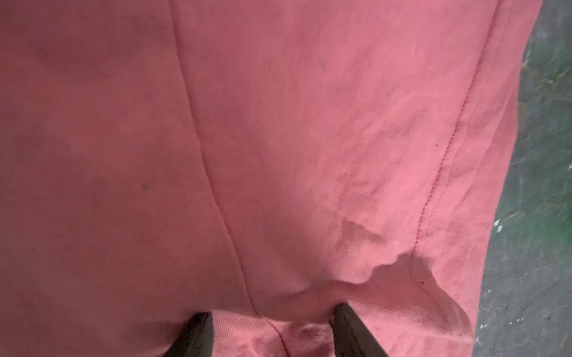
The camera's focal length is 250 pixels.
* **pixel (184,348) observed depth:** 0.07 m.
* **est. distance pixel (184,348) to pixel (145,258):** 0.03 m.
* **viewer distance to pixel (355,114):** 0.09 m.
* **pixel (355,114) / pixel (90,42) distance:** 0.09 m.
